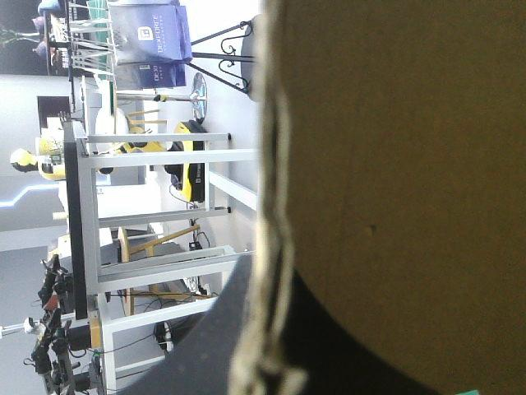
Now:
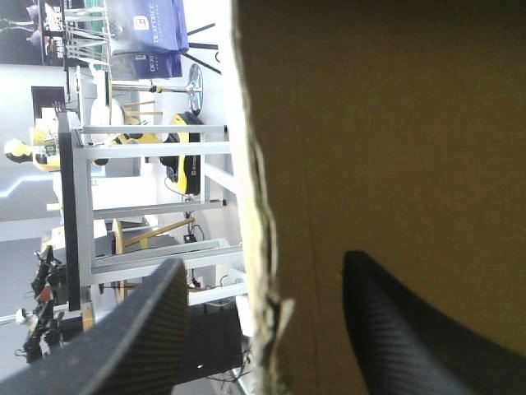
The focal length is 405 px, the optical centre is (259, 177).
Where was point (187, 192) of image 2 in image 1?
[192, 199]
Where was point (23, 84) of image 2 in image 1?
[29, 94]
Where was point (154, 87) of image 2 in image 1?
[159, 96]
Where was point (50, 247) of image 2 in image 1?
[56, 255]
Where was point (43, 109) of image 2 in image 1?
[49, 119]
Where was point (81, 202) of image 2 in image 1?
[87, 210]
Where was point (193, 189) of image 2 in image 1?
[198, 197]
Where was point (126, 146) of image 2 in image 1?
[131, 154]
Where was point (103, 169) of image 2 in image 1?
[108, 178]
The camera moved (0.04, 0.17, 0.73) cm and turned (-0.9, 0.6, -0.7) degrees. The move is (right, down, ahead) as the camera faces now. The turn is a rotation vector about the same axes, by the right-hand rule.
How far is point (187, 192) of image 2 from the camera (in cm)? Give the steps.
In image 1: (192, 199)
Lens distortion: small
With the camera's turn undone = (192, 199) rotated by (0.9, -0.6, 0.7) degrees = (187, 192)
Parallax in x = 187 − 187 = 0 px, too small to triangulate
Depth by eye ≈ 295.3 cm
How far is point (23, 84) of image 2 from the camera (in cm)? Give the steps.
In image 1: (29, 94)
Lens distortion: small
With the camera's turn undone = (29, 94) rotated by (0.9, -0.6, 0.7) degrees = (24, 84)
Parallax in x = 24 − 23 = 1 px, too small to triangulate
Depth by eye ≈ 409.7 cm
